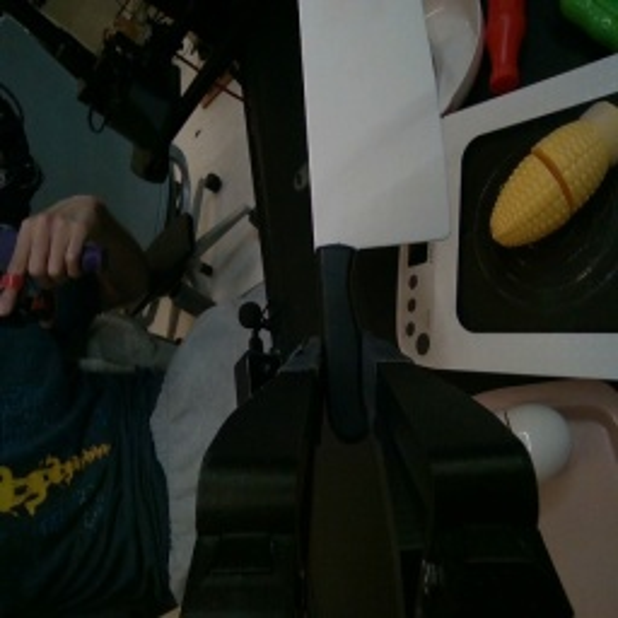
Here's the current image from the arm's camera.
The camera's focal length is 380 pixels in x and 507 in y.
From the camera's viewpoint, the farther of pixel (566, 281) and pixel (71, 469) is pixel (71, 469).
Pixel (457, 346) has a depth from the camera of 30 cm.
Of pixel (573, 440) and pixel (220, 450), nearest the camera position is pixel (220, 450).
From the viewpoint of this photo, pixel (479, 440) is 8 cm away.
